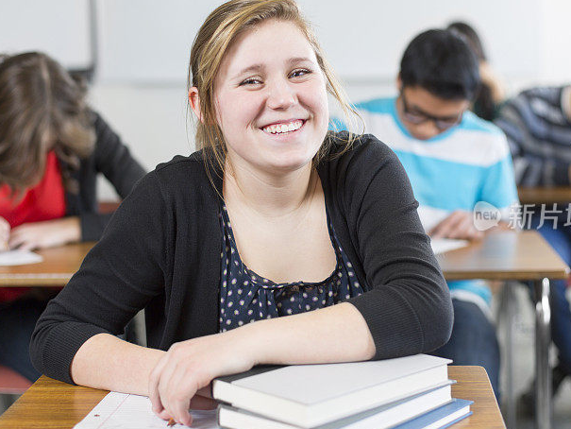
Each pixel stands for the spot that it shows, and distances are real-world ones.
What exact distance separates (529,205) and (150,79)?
2.61 meters

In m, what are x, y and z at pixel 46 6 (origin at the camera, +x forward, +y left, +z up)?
(4.78, 1.42, 1.24)

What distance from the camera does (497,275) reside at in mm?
1805

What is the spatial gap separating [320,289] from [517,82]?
3.78 m

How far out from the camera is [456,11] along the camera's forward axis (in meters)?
4.67

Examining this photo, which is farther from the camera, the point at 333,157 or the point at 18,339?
the point at 18,339

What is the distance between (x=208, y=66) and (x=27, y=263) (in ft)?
3.05

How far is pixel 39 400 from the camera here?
106 cm

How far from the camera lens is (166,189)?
1295 mm

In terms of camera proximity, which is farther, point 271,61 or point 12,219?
point 12,219

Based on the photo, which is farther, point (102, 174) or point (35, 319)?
point (102, 174)

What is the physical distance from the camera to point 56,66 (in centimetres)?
226

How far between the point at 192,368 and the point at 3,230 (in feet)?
4.31

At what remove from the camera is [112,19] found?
15.6ft

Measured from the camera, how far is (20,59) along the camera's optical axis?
2.20m

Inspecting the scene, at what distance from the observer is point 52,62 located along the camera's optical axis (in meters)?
2.25

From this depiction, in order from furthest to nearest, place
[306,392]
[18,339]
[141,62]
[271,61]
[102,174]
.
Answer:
[141,62]
[102,174]
[18,339]
[271,61]
[306,392]

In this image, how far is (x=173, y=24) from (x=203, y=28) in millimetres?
3609

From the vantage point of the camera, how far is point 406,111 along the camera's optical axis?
2373mm

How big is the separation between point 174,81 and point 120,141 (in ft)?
7.83

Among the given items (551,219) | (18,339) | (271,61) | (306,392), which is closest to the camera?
(306,392)

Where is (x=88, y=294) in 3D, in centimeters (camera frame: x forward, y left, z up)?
(123, 30, -12)

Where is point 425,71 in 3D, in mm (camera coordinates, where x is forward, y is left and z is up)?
(2240, -394, 403)
